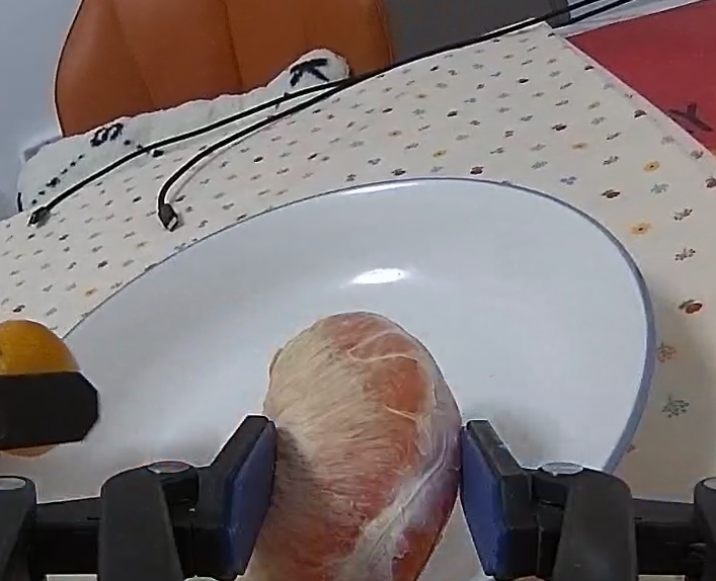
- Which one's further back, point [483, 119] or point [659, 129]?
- point [483, 119]
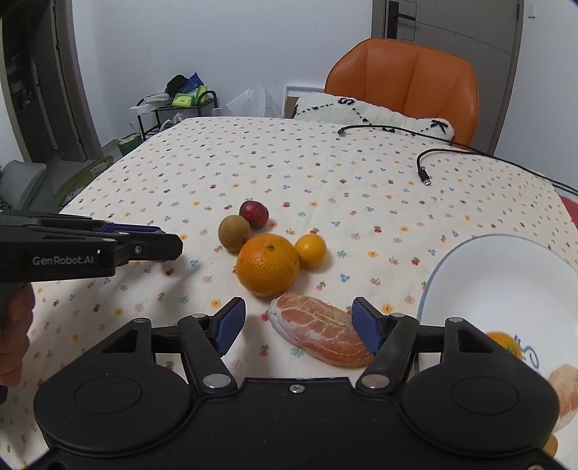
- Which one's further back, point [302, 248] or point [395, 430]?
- point [302, 248]
